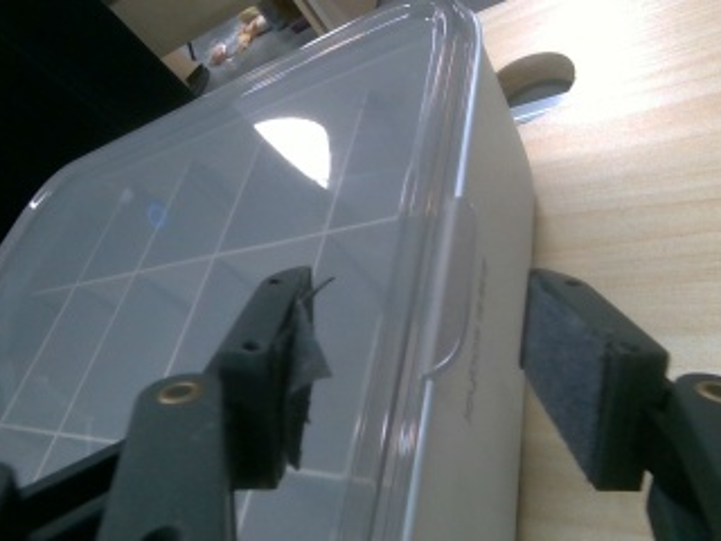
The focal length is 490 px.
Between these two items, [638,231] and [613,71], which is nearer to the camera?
[638,231]

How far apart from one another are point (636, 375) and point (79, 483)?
0.261 ft

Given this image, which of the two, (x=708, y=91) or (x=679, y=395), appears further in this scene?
(x=708, y=91)

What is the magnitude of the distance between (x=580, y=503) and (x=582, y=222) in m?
0.101

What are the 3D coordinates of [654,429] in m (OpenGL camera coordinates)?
(0.040, -0.022, -0.066)

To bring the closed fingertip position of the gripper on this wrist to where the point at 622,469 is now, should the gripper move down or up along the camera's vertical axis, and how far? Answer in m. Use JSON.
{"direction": "down", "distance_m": 0.024}

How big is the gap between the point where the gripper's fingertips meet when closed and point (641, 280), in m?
0.101

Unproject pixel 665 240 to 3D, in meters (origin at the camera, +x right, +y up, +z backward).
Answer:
(0.106, 0.011, -0.166)

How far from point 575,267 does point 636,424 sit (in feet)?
0.407

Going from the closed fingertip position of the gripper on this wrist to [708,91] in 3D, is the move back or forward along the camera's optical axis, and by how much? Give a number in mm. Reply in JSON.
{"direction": "forward", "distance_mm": 67}

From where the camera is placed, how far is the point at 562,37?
0.235m

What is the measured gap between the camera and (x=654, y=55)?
7.85 inches

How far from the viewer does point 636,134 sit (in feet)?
0.622

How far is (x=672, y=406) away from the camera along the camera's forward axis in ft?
0.209

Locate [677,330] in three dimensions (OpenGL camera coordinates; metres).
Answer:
(0.101, -0.019, -0.153)

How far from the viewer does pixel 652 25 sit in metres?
0.206

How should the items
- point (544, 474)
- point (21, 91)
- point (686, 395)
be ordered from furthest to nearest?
point (21, 91), point (544, 474), point (686, 395)

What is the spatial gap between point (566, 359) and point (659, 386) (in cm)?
1.6

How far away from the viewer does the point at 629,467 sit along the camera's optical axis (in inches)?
2.85

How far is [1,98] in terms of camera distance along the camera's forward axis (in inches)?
44.99

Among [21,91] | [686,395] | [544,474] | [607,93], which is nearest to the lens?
[686,395]

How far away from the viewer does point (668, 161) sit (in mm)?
177

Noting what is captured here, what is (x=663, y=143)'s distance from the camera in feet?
0.595

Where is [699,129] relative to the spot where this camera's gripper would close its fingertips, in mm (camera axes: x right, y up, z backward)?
(113, 58, -63)

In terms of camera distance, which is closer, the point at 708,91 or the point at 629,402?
the point at 629,402

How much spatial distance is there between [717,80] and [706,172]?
0.041 m

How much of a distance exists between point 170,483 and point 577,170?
195mm
